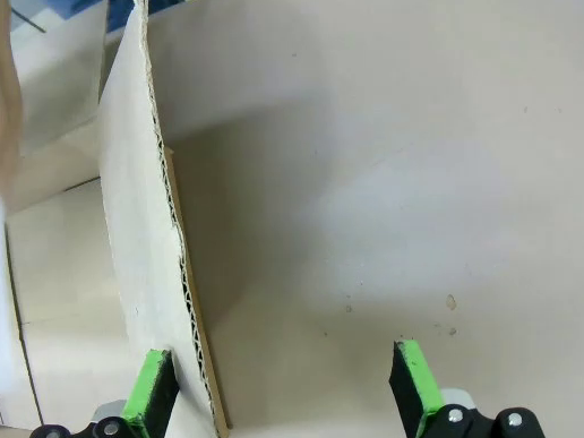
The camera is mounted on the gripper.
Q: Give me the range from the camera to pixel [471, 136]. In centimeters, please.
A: roughly 28.8 centimeters
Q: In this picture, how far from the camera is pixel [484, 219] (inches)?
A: roughly 11.1 inches
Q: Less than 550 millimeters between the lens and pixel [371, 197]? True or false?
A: true
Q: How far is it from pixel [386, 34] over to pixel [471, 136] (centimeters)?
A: roughly 10.6 centimeters
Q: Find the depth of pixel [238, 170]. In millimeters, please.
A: roughly 324 millimeters
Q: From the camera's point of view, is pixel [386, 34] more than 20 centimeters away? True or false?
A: true
